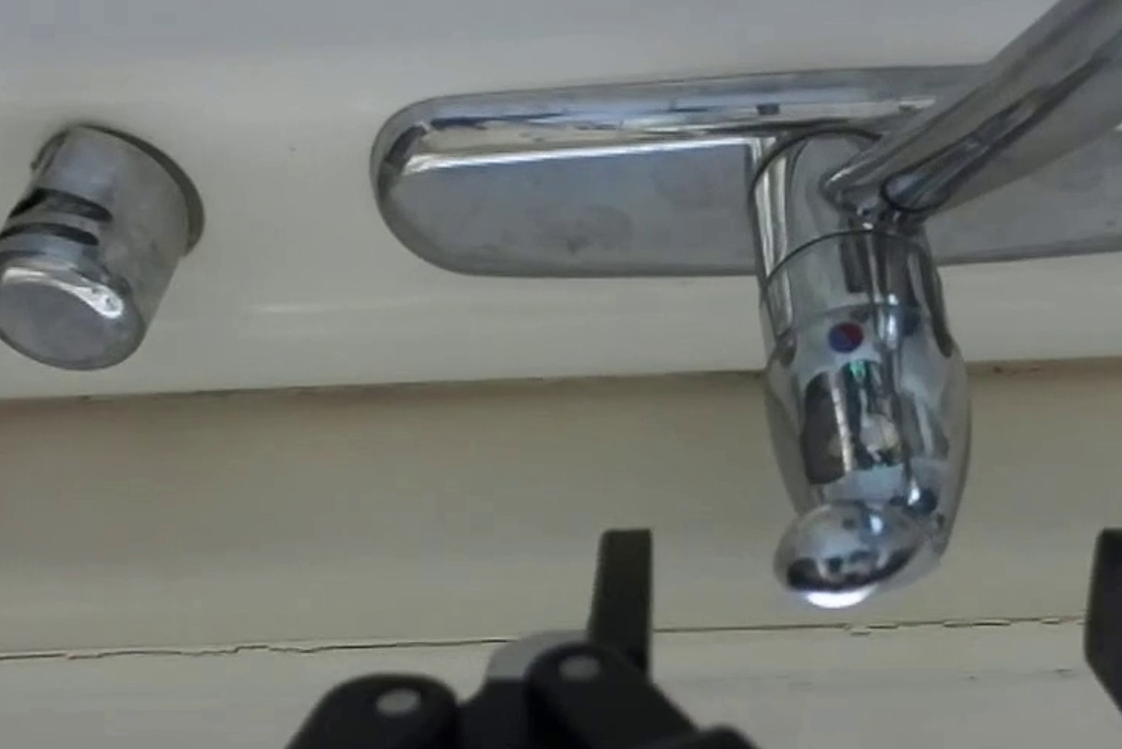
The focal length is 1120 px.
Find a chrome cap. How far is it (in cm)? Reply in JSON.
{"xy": [89, 246], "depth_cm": 28.3}
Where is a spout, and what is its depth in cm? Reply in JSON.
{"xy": [1107, 55], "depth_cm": 18.7}
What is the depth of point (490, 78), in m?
0.299
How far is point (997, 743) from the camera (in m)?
0.333
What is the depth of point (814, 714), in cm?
34.0
